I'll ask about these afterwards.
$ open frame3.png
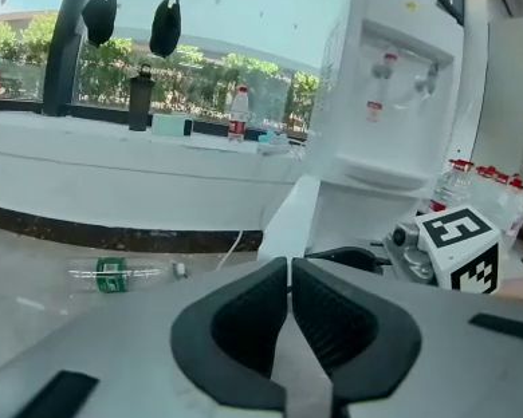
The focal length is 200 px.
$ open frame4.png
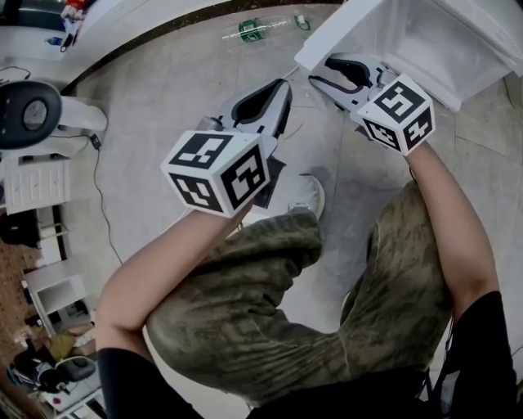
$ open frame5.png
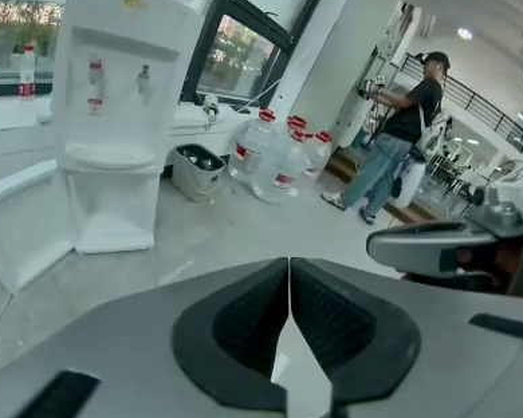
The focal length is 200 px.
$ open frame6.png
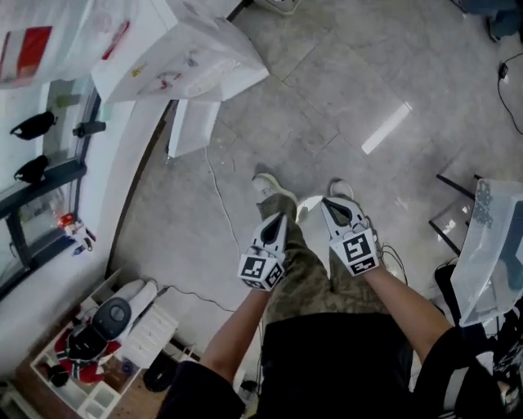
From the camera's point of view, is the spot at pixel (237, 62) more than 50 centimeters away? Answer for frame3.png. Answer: yep
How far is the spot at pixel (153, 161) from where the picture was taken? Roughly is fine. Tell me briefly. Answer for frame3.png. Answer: Somewhere near 55 centimeters.
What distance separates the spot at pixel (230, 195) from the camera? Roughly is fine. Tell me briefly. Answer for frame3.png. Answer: 66 centimeters or so.
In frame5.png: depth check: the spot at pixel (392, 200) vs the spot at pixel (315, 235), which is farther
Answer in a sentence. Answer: That's the spot at pixel (392, 200).
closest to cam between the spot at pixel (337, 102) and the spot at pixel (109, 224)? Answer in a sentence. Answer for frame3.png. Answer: The closer one is the spot at pixel (337, 102).
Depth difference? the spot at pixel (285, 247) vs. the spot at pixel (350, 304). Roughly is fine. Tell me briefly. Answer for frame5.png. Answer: Looks like 106 centimeters.
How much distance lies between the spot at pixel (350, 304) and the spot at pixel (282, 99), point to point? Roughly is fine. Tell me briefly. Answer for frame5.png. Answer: Around 193 centimeters.
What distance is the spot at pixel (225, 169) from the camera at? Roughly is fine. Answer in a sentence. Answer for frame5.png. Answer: It's 145 centimeters away.
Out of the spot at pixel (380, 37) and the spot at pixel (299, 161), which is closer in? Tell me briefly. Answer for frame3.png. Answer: The spot at pixel (380, 37), I think.
